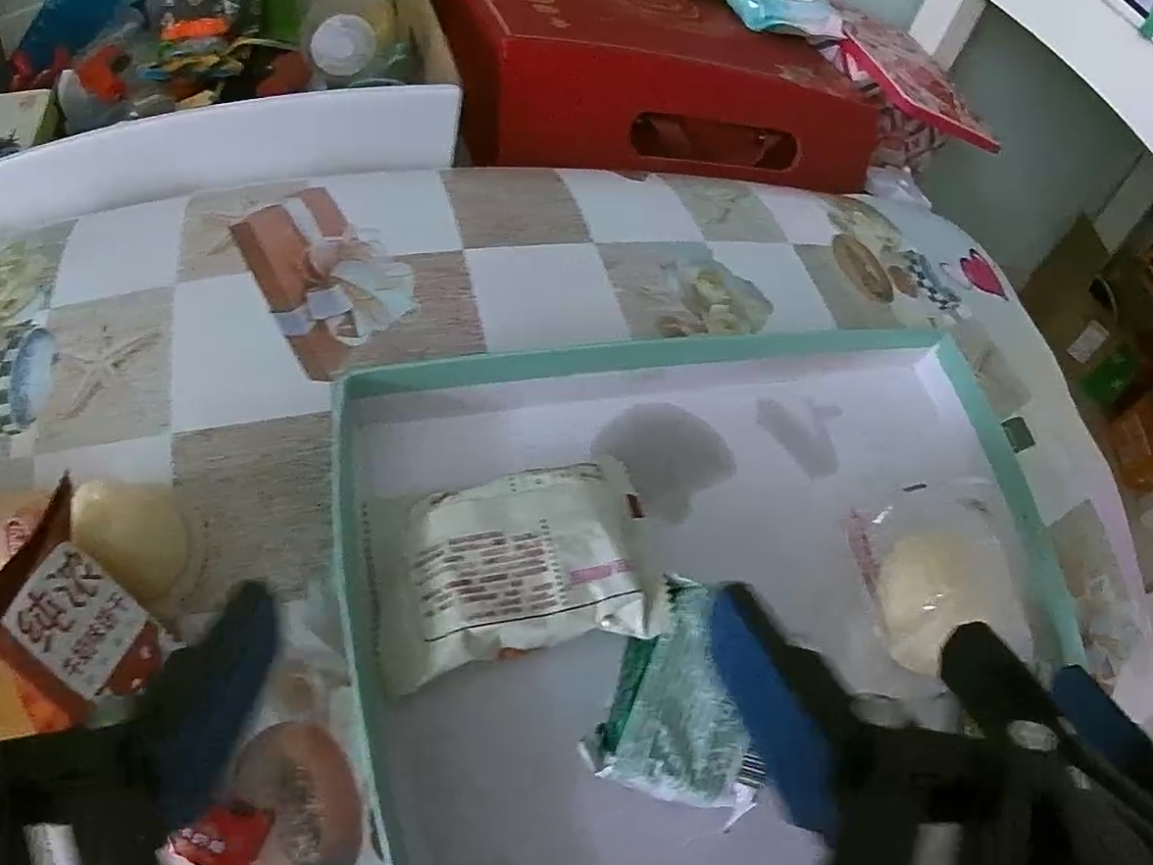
Q: Give me the longest visible dimension of the white snack packet at pixel column 522, row 560. Answer in centimetres. Reply in plain English.
A: I'd guess 8.1 cm.
Q: What's the grasp width for the white snack packet at pixel column 522, row 560? Answer in centimetres. Reply in plain English.
A: Something like 5.0 cm.
Q: What's the camera depth reading for the white snack packet at pixel column 522, row 560? Answer in centimetres. Reply in plain English.
A: Its depth is about 16.8 cm.
Q: Now find how far the white snack packet at pixel column 522, row 560 is from the red flowered snack bag at pixel column 227, row 839. Answer in centimetres. Reply in plain English.
A: About 12.0 cm apart.
